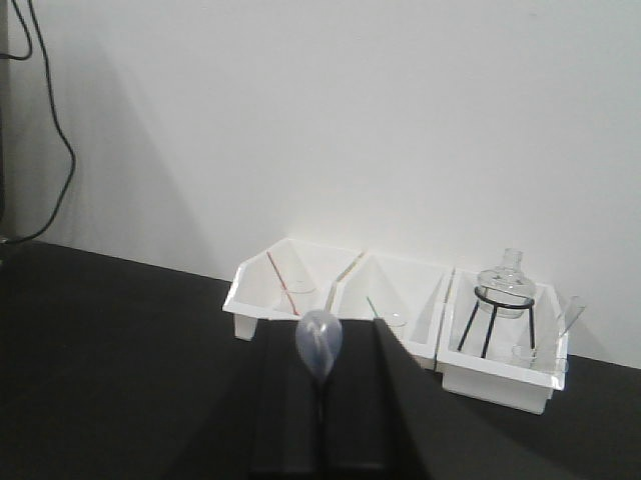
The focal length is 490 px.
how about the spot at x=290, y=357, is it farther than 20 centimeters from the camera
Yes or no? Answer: no
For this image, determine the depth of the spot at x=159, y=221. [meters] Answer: approximately 1.024 meters
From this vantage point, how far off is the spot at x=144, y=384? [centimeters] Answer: approximately 63.0 centimeters
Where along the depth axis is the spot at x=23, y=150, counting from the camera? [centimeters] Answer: approximately 101.7 centimeters
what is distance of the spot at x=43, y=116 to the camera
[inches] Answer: approximately 41.2 inches
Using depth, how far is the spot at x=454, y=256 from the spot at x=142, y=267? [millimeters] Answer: approximately 633 millimeters
